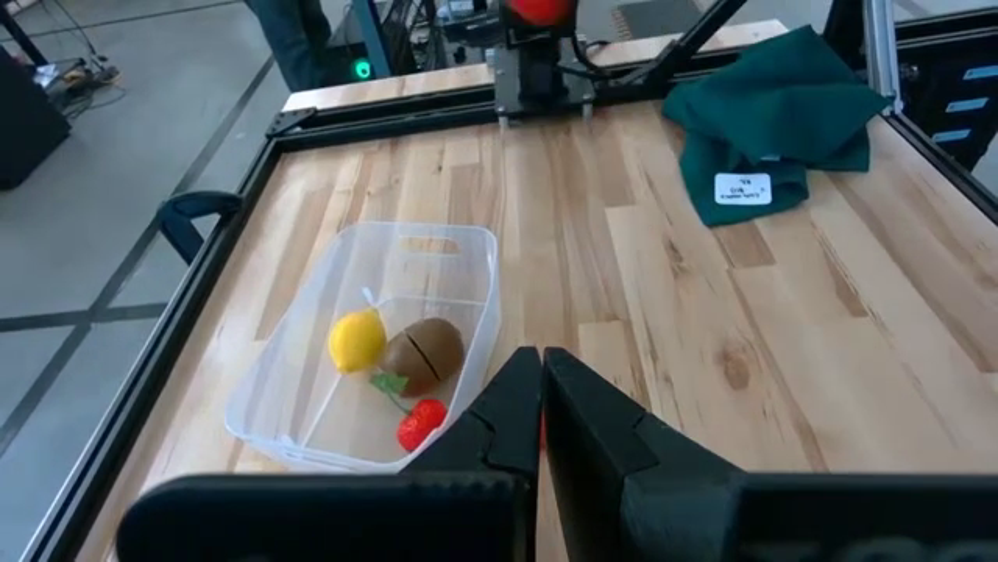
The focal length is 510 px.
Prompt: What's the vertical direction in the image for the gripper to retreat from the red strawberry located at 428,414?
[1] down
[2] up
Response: 2

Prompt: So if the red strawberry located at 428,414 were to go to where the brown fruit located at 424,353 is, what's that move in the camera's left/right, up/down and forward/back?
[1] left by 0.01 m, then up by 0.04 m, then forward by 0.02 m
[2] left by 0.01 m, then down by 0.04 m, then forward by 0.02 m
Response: 1

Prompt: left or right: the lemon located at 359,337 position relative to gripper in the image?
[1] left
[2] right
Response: 1

